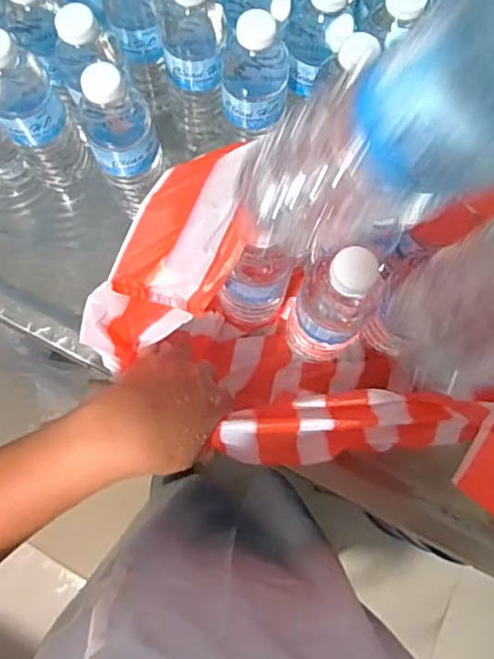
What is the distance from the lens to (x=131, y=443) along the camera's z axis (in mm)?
356

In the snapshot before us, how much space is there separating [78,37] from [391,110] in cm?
34.7

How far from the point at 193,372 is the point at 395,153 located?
0.269 meters

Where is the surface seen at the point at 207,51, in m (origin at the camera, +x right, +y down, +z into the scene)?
(-0.036, -0.251, 0.470)

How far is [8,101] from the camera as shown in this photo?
465 mm

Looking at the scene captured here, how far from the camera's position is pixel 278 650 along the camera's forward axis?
31.9cm

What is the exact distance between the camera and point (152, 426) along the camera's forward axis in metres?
0.361

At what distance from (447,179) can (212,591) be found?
11.77 inches

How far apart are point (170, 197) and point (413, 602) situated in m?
1.296

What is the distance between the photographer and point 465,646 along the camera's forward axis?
68.89 inches

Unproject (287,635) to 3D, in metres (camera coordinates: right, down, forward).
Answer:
(0.021, 0.166, 0.338)

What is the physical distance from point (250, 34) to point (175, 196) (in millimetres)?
177

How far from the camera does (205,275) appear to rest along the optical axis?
35.1 centimetres

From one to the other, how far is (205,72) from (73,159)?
17.9 cm

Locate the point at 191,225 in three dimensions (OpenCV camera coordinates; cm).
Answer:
(-3.6, -6.7, 33.8)

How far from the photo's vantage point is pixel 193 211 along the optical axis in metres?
0.339

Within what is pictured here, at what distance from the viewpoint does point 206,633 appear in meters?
0.311

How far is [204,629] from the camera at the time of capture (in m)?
0.314
